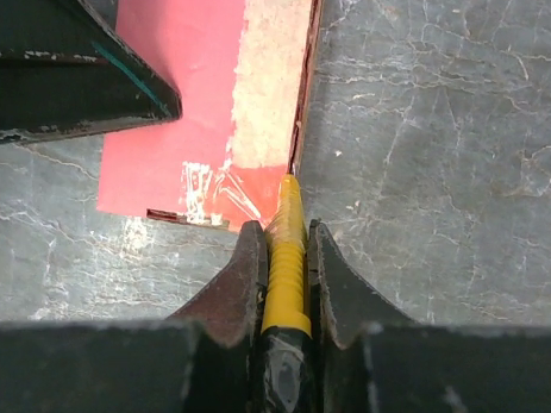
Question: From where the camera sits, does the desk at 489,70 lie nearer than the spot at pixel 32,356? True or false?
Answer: False.

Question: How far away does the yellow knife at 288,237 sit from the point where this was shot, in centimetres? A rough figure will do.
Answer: Around 13 cm.

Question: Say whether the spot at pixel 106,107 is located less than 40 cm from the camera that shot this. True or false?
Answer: True.

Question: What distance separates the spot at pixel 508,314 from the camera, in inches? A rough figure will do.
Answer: Around 9 in.

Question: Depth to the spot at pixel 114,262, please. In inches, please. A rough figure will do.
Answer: The spot at pixel 114,262 sits about 9 in away.

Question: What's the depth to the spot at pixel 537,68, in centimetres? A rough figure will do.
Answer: It's about 20 cm away.

